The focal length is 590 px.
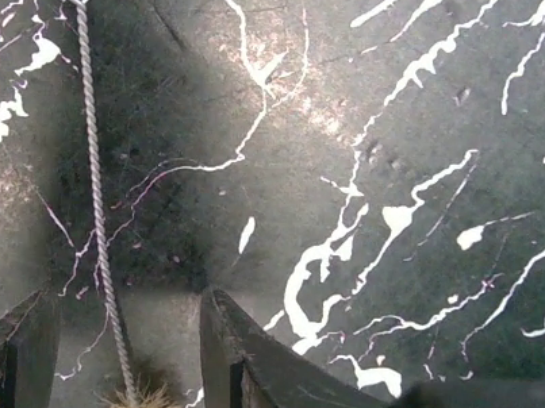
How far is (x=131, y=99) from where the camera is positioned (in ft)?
0.450

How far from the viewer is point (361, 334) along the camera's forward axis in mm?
171

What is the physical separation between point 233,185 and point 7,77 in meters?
0.061

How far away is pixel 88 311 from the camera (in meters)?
0.153

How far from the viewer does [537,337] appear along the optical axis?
0.597 ft

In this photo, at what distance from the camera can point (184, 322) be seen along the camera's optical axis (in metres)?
0.159

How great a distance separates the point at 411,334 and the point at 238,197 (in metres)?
0.065

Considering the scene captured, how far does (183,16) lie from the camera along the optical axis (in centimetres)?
13.4

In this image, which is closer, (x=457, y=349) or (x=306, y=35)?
(x=306, y=35)

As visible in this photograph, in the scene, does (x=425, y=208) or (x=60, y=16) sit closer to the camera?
(x=60, y=16)

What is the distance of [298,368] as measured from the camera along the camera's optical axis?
0.301 feet

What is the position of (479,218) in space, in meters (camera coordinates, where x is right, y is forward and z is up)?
(0.053, 0.166, -0.004)

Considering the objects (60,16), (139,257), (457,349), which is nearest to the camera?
(60,16)

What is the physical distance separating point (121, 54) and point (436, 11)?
73 millimetres

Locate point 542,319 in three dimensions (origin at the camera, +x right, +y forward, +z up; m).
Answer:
(0.074, 0.180, -0.033)

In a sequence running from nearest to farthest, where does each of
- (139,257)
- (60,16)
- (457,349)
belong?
1. (60,16)
2. (139,257)
3. (457,349)

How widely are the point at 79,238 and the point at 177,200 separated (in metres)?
0.027

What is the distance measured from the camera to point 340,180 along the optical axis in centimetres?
15.4

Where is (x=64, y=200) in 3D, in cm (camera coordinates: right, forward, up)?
(-5.2, 14.2, 0.1)

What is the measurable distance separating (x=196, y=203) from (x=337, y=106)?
0.041 m

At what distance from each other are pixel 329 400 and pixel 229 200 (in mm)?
80

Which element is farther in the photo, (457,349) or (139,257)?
(457,349)

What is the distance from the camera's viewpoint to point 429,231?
0.164 m
